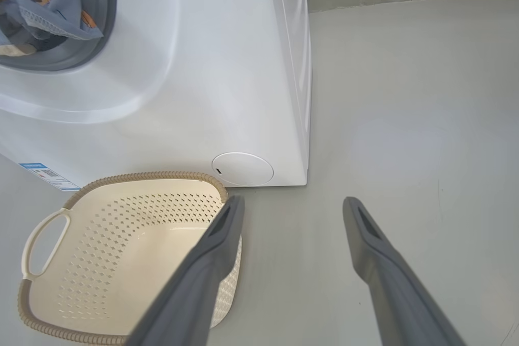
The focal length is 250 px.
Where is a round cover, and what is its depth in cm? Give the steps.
Pixel: (242, 168)
Edge pixels: (213, 169), (273, 169)
Size in pixels = 273 − 213 = 60 px
Actual size ≈ 10.1 cm
Depth = focal length × actual size ÷ size in pixels = 250 × 10.1 ÷ 60 = 42.1 cm
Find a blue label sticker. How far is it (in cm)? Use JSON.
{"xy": [43, 175], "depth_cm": 48.3}
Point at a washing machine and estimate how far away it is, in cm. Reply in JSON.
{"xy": [204, 81], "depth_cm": 27.6}
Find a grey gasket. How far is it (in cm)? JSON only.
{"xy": [108, 16], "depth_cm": 24.2}
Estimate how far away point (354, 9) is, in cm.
78.4
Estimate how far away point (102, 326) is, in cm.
34.8
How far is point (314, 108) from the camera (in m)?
0.562
